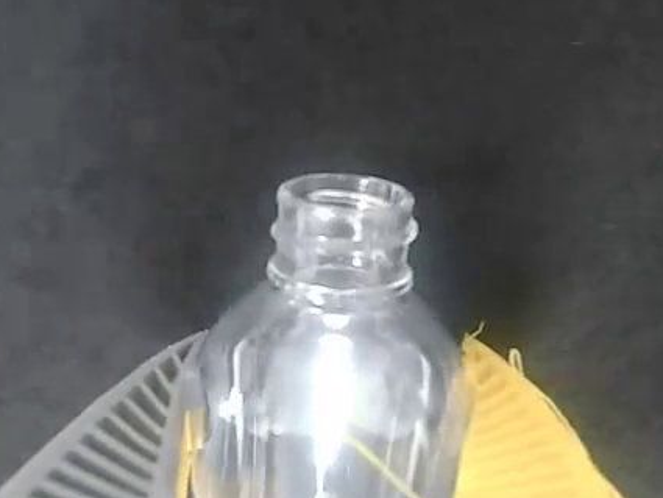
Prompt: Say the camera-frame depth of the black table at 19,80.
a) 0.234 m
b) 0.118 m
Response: b

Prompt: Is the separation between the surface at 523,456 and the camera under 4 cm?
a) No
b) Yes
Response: a

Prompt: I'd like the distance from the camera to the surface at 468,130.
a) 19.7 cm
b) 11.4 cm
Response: b

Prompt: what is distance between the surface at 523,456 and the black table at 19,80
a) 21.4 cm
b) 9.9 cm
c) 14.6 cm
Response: b

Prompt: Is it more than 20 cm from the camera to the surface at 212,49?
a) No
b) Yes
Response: a

